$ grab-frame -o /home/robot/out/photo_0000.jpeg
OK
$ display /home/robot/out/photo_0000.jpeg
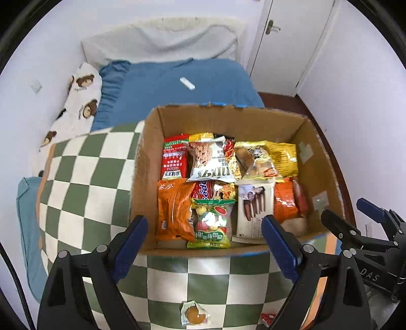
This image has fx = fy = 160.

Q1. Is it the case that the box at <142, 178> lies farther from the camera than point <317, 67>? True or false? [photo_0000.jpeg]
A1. False

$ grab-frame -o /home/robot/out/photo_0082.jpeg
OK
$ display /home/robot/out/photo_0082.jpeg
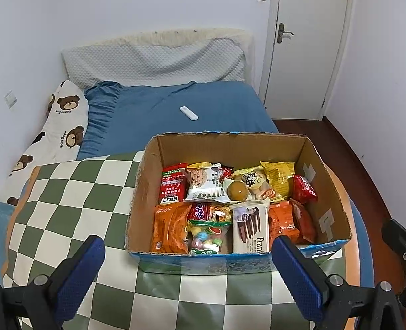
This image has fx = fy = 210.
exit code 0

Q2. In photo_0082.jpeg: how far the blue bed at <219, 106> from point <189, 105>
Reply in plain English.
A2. Straight line: 195 millimeters.

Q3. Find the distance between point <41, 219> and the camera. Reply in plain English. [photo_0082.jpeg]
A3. Depth: 347 millimeters.

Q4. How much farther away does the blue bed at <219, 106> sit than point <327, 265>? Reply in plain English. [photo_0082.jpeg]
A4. Looks like 990 millimeters.

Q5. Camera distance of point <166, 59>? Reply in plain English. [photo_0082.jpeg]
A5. Estimated at 1372 millimeters.

